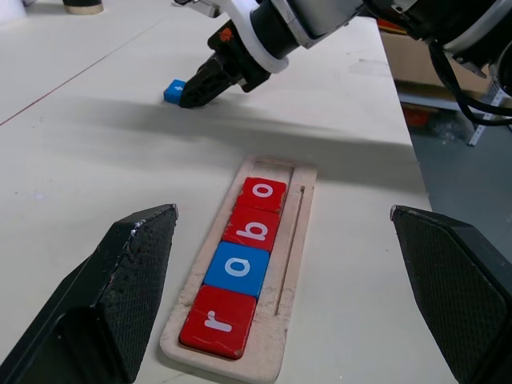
Question: Could you tell me the width of the tile at [237, 270]? Report lengths in centimeters. Leave out the unit.
Answer: 3.1

Question: Estimate how far from the lens the tile at [237, 270] is. Report lengths in centimeters. Leave out the unit.
Answer: 18.2

